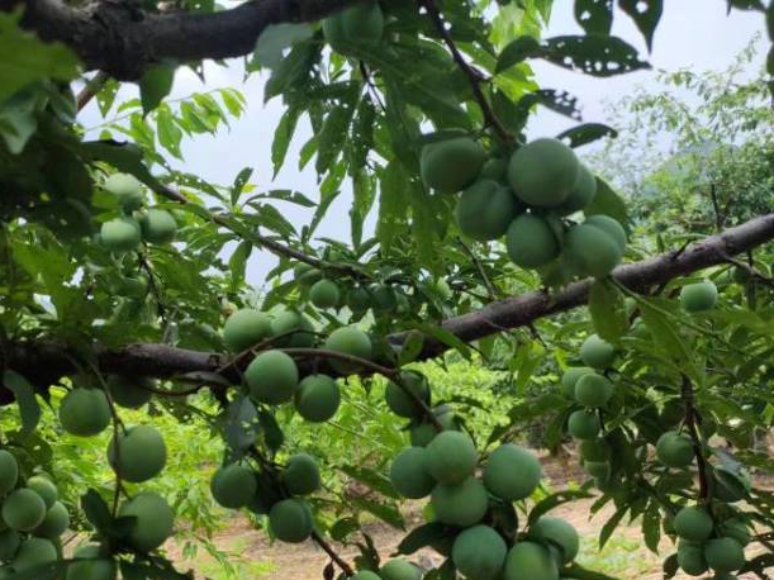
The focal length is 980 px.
Prompt: From the camera, how far is the cluster of green fruit at 527,203? Roughly is fine.
Response: 564 mm

Prompt: Depth comparison between the surface at 80,348 and the twig at 694,437: which is farther?
Response: the twig at 694,437

Prompt: What depth would a depth sensor at the camera report for the surface at 86,398? Roughly is fine.
Response: 675 mm

Prompt: Quick one: depth of the surface at 535,237? Roughly is fine.
Response: 561 mm

Prompt: What depth would a depth sensor at the camera report for the surface at 596,15? Roughly is fine.
Response: 625 mm

Prompt: how far is the surface at 596,15 from the twig at 694,437 in real life
Roughly is fine.
Response: 436 mm

Prompt: Taking depth into account, what's the distance between the surface at 535,237 and the cluster of green fruit at 527,203? Roughly is fine.
Response: 21 mm

